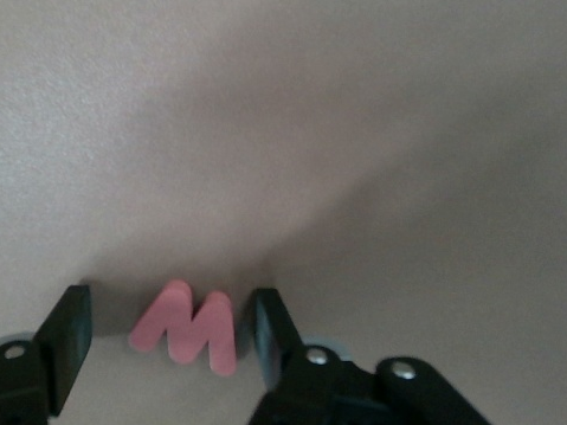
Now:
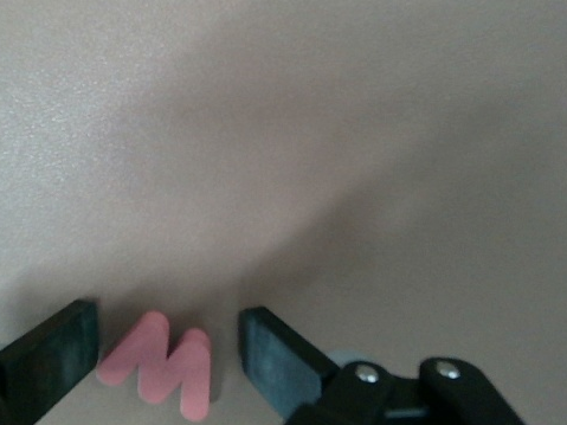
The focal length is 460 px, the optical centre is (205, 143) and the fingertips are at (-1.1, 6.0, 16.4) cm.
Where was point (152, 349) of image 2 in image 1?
[177, 314]
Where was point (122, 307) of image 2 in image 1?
[149, 276]
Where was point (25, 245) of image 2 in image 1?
[57, 219]
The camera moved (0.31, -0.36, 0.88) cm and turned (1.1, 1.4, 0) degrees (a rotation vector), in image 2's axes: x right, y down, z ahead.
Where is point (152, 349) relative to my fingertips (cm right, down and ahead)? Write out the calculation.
Match in image 1: (177, 314)
Lens distortion: small
With the camera's turn undone = (177, 314) rotated by (-1.1, -1.4, 0) degrees = (165, 324)
Shift in y = 324 - 349 = -25 px
Pixels from centre = 324 - 143 = 181 px
Depth = (focal length · move down - pixels from centre · move ahead) / shift = (460 · (-0.36) - 181 · 0.88) / (-25) = (-165.6 - 159.28) / (-25) = -324.88 / (-25) = 13.0 cm
Right of the camera = (x - centre x) · depth / focal length = (152 - 205) · 13.0 / 460 = -1.5 cm
Down from the camera = (y - centre y) · depth / focal length = (349 - 143) · 13.0 / 460 = 5.8 cm
From the fingertips = (right, down, depth) - fingertips = (-1.5, 5.8, 13.0) - (-1.1, 6.0, 16.4) = (-0.4, -0.2, -3.4) cm
Would closing now pinch that exact spot? maybe
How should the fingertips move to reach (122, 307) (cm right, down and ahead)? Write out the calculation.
Match in image 1: (149, 276)
Lens distortion: small
With the camera's turn undone = (149, 276) rotated by (-1.1, -1.4, 0) degrees = (137, 286)
Shift in y = 286 - 307 = -21 px
Pixels from centre = 286 - 143 = 143 px
Depth = (focal length · move down - pixels from centre · move ahead) / shift = (460 · (-0.36) - 143 · 0.88) / (-21) = (-165.6 - 125.84) / (-21) = -291.44 / (-21) = 13.9 cm
Right of the camera = (x - centre x) · depth / focal length = (122 - 205) · 13.9 / 460 = -2.5 cm
Down from the camera = (y - centre y) · depth / focal length = (307 - 143) · 13.9 / 460 = 5.0 cm
From the fingertips = (right, down, depth) - fingertips = (-2.5, 5.0, 13.9) - (-1.1, 6.0, 16.4) = (-1.4, -1.0, -2.5) cm
Would closing now pinch that exact spot? maybe
